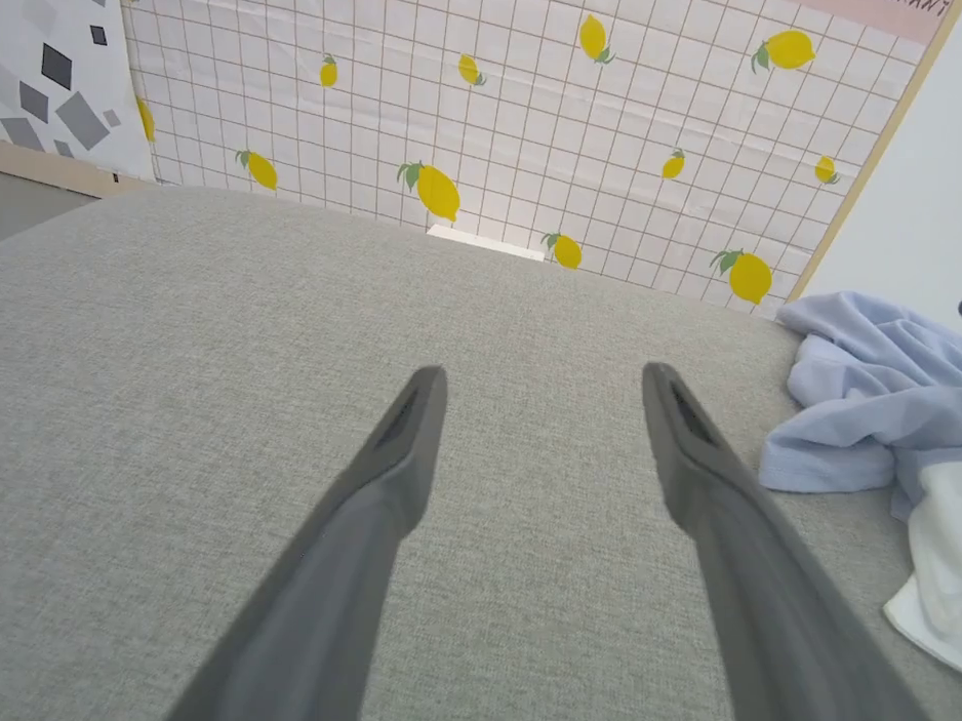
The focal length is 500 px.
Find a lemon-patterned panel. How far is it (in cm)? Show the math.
Pixel: (508, 116)
Edges: (154, 154), (873, 154)
Apparent size = 873 - 154 = 719 px
Actual size: about 127.4 cm
Depth = focal length * actual size / apparent size = 500 * 127.4 / 719 = 88.6 cm
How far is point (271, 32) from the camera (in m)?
0.795
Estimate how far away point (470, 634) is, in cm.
16.7
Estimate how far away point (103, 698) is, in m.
0.135
